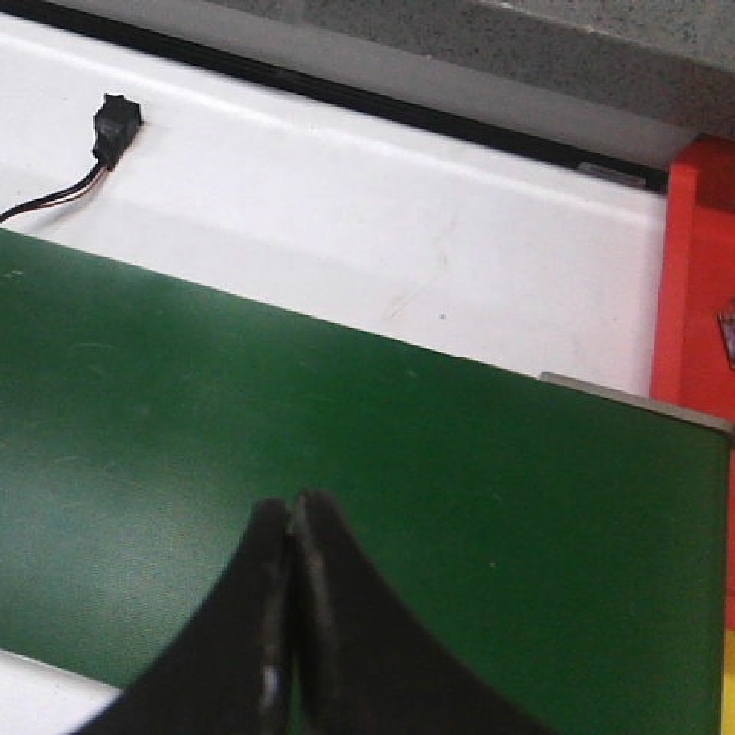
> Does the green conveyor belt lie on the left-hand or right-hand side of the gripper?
left
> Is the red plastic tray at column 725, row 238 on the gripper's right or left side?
right
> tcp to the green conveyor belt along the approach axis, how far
151 millimetres
